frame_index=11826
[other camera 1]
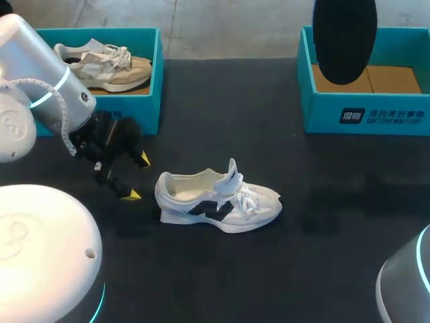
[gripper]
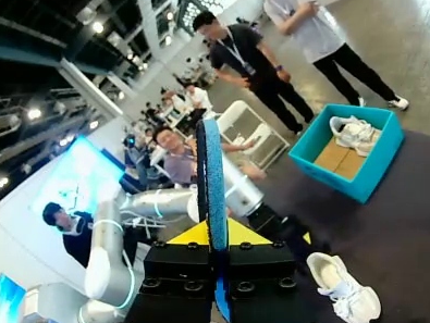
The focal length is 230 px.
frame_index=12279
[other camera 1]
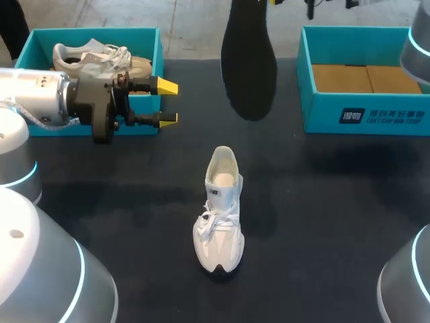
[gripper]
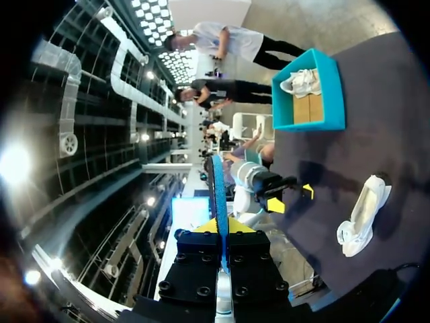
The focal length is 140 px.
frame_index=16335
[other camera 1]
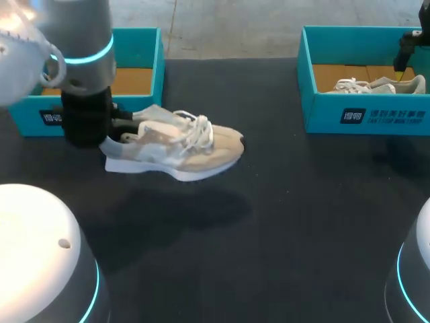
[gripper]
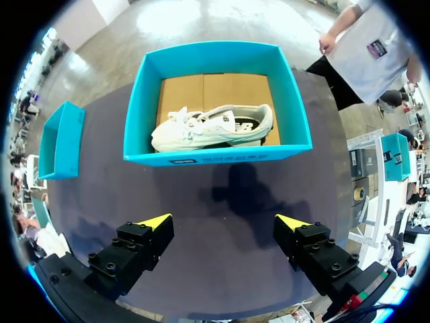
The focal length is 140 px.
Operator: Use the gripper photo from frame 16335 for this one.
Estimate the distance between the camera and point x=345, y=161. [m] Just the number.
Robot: 0.38
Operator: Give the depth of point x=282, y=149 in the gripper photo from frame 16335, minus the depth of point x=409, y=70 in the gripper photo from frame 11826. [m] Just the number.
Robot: -1.34
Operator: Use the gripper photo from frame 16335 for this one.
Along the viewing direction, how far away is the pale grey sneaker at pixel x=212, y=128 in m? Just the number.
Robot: 0.26
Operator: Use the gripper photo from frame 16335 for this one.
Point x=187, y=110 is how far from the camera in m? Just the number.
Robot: 0.37
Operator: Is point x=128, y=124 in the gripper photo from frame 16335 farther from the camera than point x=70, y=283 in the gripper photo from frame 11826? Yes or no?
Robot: No
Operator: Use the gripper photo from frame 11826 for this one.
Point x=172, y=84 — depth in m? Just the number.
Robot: 6.37
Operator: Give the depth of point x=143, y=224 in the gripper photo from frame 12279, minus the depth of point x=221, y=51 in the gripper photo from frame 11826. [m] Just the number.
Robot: 2.77
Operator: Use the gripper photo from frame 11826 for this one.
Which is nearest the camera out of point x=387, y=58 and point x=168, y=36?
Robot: point x=387, y=58
